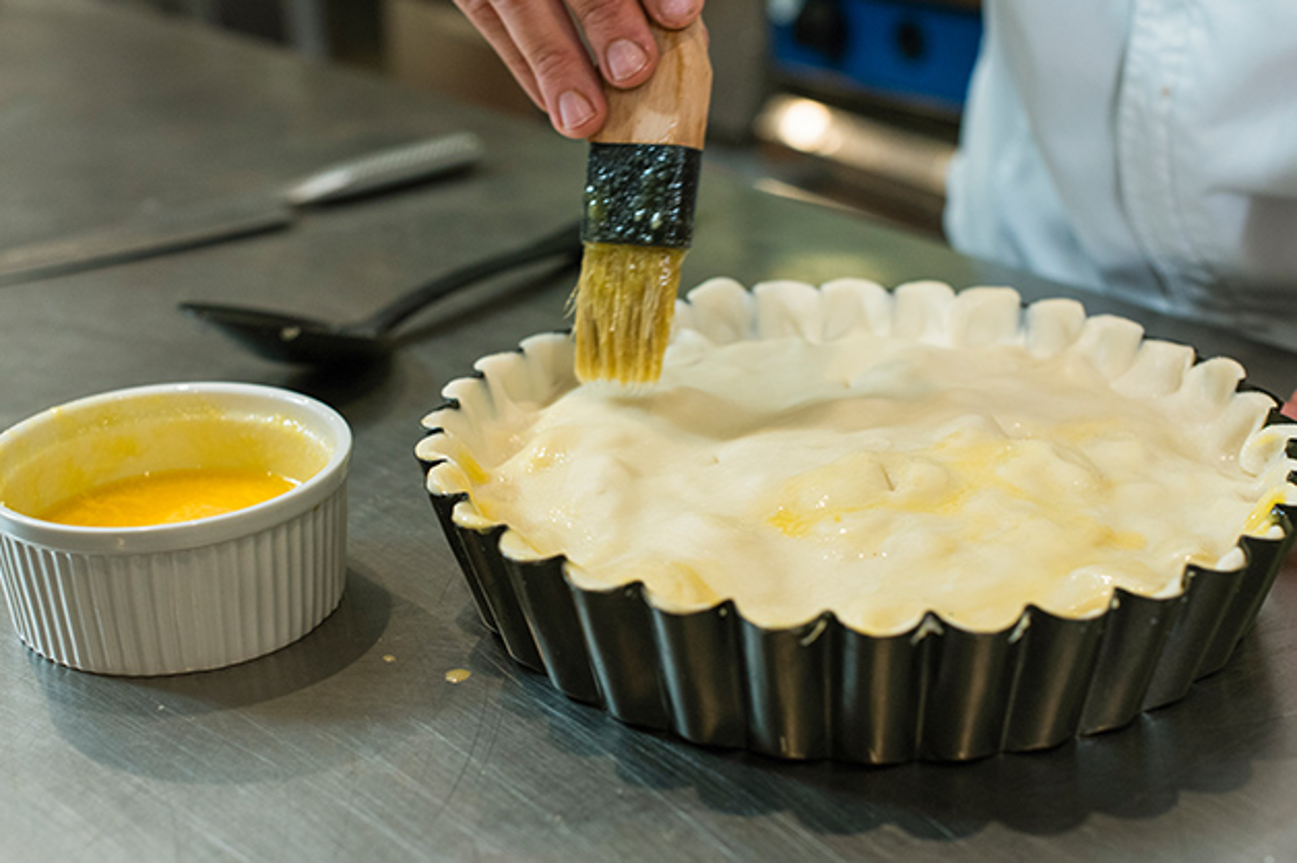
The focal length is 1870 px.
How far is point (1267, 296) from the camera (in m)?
0.70
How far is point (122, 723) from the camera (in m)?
0.48
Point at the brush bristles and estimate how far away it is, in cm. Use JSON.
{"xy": [624, 310], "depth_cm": 53.1}
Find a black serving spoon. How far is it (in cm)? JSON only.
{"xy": [374, 327], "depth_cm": 68.4}
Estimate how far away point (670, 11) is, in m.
0.52
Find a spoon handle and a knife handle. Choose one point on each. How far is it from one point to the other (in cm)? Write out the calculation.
Spoon handle: at (473, 275), depth ~ 72.1 cm
Knife handle: at (387, 170), depth ~ 86.6 cm
Difference in the image plane ~ 8.1 cm
Depth difference = 86.6 - 72.1 = 14.5 cm
Total distance = sqrt(difference in the image plane**2 + depth difference**2) = sqrt(8.1**2 + 14.5**2) = 16.6 cm
